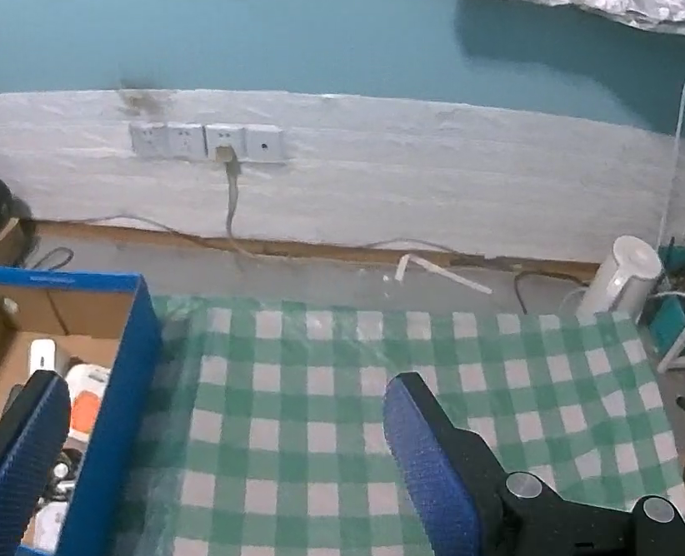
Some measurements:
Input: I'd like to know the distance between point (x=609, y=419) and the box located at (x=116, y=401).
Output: Approximately 54.4 centimeters
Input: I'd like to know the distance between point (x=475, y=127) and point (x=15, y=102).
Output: Approximately 102.6 centimeters
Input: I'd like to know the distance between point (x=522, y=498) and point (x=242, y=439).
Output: Approximately 45.4 centimeters
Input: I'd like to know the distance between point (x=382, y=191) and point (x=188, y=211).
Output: Approximately 45.8 centimeters
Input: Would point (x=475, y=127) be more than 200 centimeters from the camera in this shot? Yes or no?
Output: No
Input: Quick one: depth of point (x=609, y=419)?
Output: Approximately 54.3 centimeters
